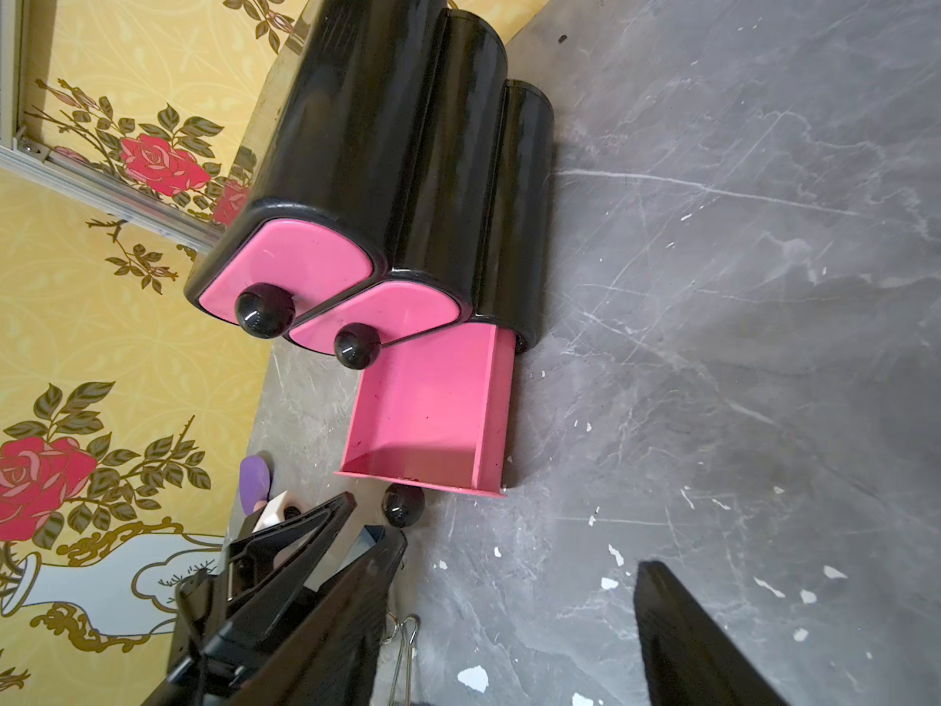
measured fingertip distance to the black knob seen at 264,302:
20.4 cm
